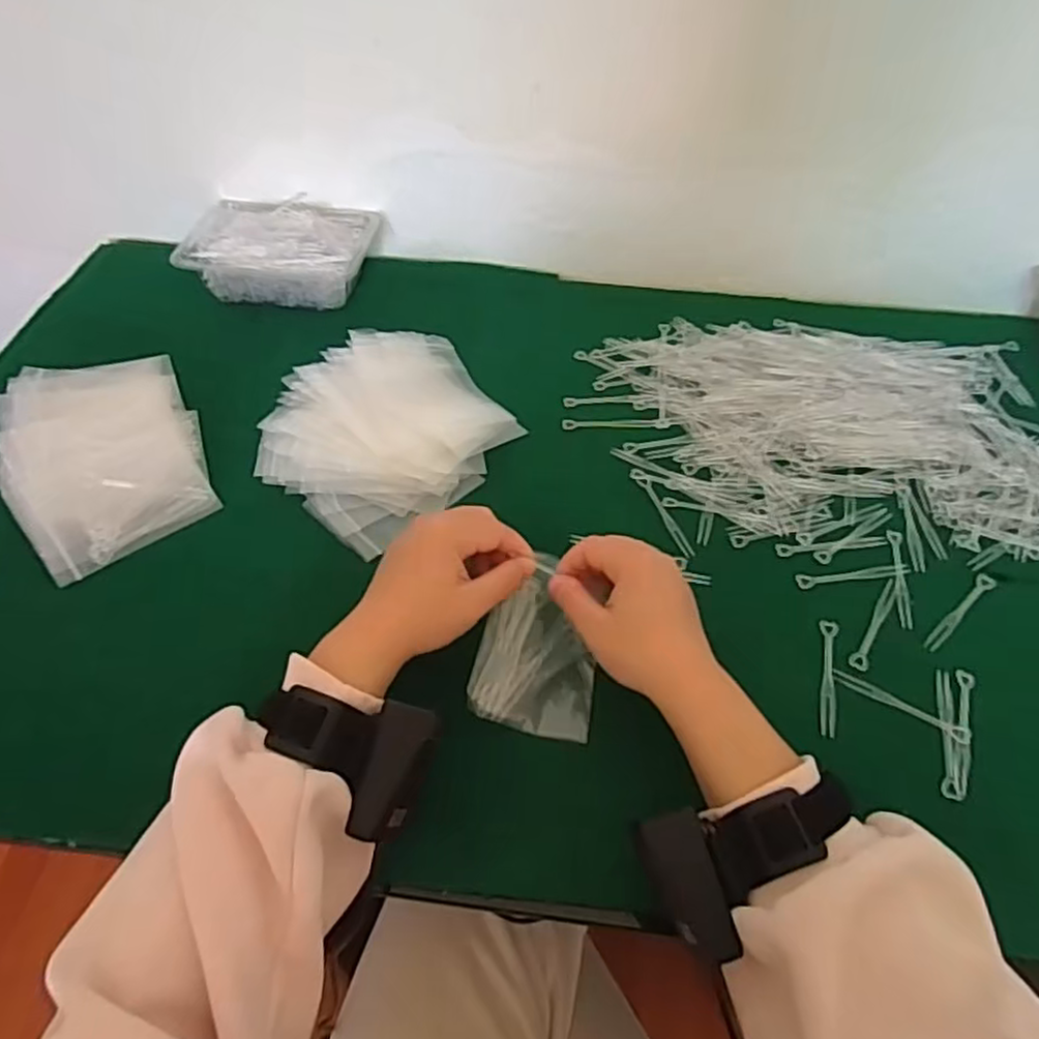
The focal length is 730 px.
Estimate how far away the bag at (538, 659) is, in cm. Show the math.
Opposite edges: (538, 552), (538, 736)
Physical size ≈ 11.8 cm
Size in the image = 736 − 552 = 184 px
Depth = focal length × physical size / size in the image = 730 × 11.8 / 184 = 46.8 cm
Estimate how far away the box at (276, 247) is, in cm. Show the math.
Opposite edges: (177, 245), (364, 260)
Physical size ≈ 19.1 cm
Size in the image = √((364 − 177)² + (260 − 245)²) = 188 px
Depth = focal length × physical size / size in the image = 730 × 19.1 / 188 = 74.2 cm
